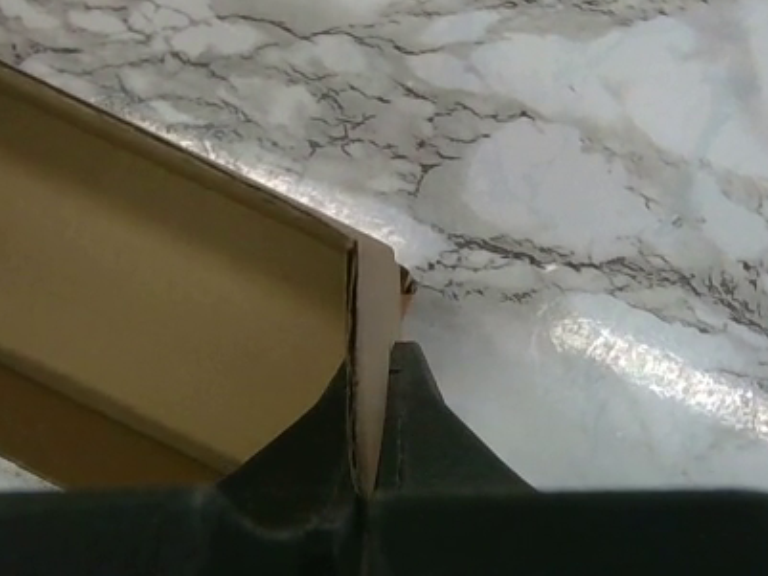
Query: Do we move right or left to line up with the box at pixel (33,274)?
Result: Left
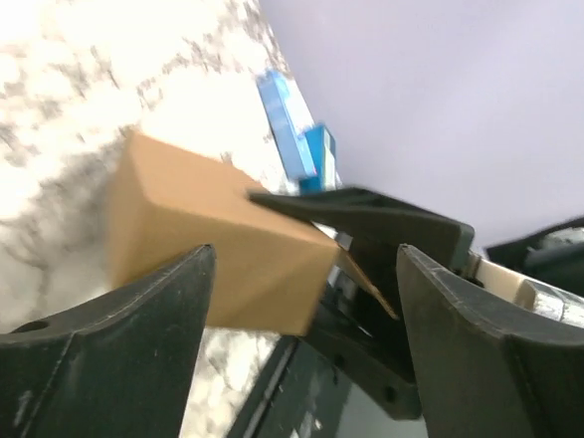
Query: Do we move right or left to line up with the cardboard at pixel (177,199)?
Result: Left
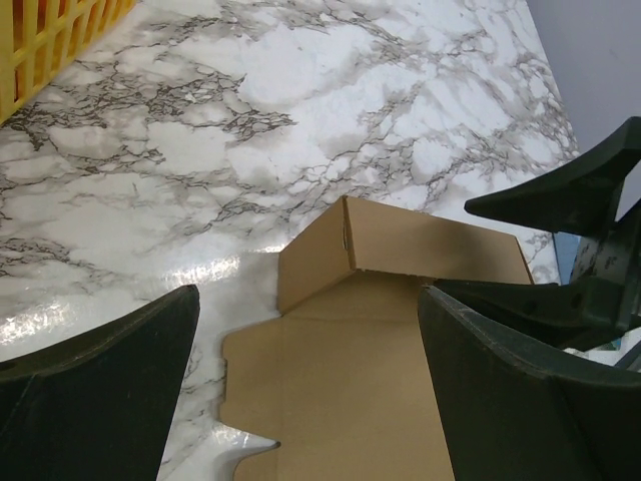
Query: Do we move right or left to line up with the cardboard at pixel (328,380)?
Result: Right
